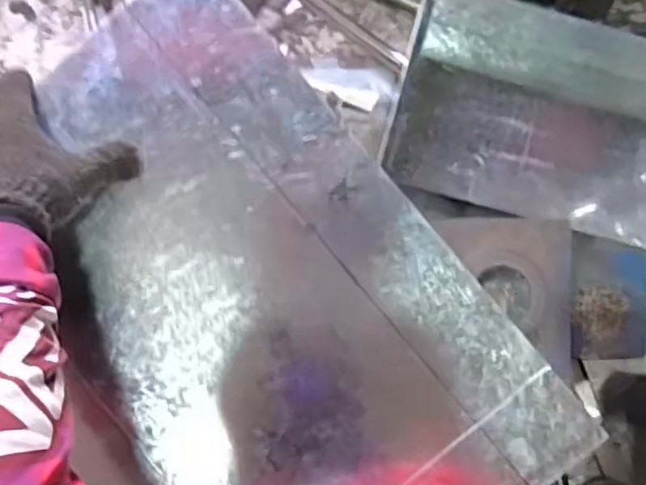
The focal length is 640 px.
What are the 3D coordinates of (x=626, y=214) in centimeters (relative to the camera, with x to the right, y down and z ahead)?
(35.0, -2.5, 81.0)

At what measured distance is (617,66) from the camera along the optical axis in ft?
2.69

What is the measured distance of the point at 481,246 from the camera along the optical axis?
59.6cm

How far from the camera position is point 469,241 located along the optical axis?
1.954 feet

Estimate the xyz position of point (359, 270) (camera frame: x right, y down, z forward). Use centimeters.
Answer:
(2.6, 2.5, 51.3)

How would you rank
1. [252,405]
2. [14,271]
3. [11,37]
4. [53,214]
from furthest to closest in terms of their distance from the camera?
[11,37]
[252,405]
[53,214]
[14,271]

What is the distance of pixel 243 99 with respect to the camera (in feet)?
1.71

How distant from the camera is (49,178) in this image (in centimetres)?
43.4

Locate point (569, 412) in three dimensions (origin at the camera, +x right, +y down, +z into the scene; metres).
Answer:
(0.186, 0.133, 0.497)

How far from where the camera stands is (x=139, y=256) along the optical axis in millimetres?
500

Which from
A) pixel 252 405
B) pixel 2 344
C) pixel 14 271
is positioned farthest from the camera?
pixel 252 405

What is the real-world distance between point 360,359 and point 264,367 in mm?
76

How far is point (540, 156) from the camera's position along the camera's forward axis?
0.80 meters

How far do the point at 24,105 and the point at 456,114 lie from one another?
1.599ft

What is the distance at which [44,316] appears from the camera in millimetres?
359

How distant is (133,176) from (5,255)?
0.16 m

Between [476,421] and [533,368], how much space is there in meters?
0.06

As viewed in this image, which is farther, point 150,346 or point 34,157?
point 150,346

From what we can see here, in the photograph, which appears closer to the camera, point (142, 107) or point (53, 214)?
point (53, 214)

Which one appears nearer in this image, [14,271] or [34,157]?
[14,271]

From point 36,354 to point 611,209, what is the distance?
0.69 meters

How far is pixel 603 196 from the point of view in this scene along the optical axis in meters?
0.80

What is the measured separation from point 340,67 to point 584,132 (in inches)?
11.61
